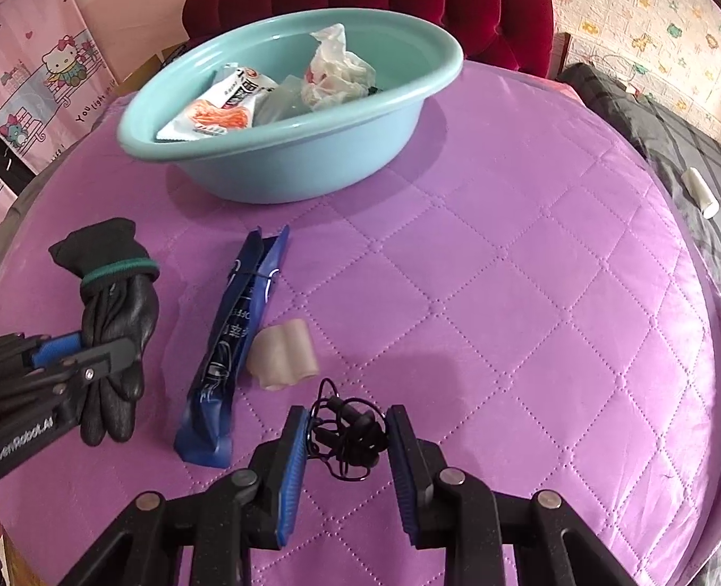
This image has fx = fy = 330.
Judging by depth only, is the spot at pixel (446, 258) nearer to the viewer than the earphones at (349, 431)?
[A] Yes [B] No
B
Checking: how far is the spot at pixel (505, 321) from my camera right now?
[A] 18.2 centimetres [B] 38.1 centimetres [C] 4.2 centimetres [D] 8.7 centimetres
A
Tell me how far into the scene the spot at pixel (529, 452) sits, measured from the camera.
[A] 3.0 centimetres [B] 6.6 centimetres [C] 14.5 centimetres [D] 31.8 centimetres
C
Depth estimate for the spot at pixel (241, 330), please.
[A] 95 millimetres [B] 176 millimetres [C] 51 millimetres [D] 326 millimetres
B
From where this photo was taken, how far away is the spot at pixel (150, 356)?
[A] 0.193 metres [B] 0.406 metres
A
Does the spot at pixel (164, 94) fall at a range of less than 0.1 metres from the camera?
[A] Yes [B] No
B
